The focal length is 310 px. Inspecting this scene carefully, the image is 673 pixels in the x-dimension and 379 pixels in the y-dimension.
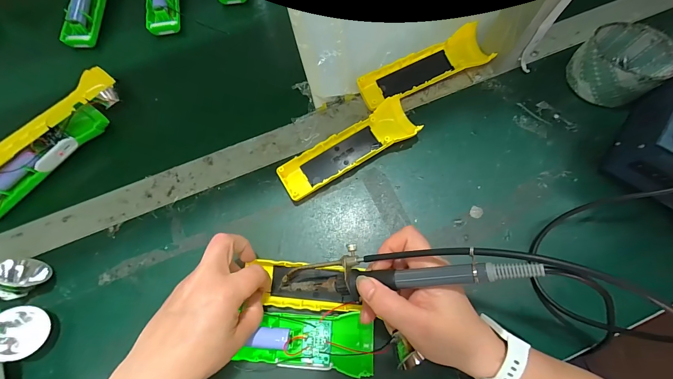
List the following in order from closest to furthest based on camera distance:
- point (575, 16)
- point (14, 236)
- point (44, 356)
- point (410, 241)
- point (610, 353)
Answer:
point (410, 241)
point (44, 356)
point (14, 236)
point (575, 16)
point (610, 353)

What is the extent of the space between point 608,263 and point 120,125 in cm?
62.9

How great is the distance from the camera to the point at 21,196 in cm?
35.0

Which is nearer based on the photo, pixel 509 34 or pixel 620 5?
pixel 509 34

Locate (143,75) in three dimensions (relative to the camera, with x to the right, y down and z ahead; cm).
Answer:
(-27.6, -16.3, 44.0)

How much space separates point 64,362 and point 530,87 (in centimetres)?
59.3

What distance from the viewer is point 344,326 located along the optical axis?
11.79 inches

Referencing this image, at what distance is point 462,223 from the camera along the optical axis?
335 mm

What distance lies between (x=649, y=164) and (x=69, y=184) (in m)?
0.668

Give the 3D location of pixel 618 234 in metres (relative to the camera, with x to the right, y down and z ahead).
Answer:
(0.303, 0.049, 0.331)

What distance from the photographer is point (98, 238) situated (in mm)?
336

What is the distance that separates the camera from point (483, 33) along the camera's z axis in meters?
0.377

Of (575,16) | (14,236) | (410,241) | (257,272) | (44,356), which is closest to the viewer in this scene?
(410,241)

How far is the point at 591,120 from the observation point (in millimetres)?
368

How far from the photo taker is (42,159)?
0.339 m

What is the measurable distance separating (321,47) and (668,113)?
35.1 centimetres

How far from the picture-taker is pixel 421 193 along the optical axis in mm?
346

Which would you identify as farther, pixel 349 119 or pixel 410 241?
pixel 349 119

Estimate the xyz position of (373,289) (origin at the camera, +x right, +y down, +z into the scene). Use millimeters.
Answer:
(28, 75, 232)

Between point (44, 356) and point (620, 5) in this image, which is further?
point (620, 5)

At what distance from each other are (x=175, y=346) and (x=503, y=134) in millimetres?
386

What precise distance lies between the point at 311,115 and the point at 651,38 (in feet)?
1.290

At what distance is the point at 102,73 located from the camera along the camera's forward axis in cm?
36.5
